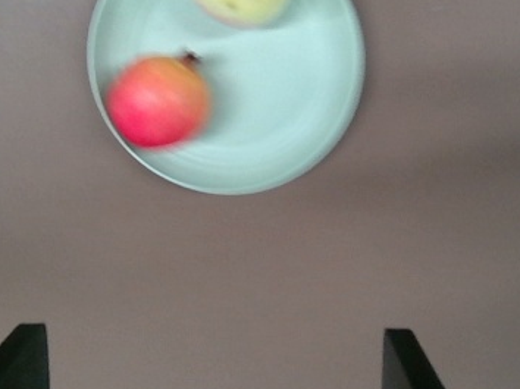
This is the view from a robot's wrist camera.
Prompt: After a horizontal flip of this frame, like a selfie preview, where would the pomegranate appear: right or left?
a. left b. right
Response: b. right

Prompt: To slide the pomegranate toward the centre of the photo, which side of it should I push, left or right?
a. left b. right
Response: a. left

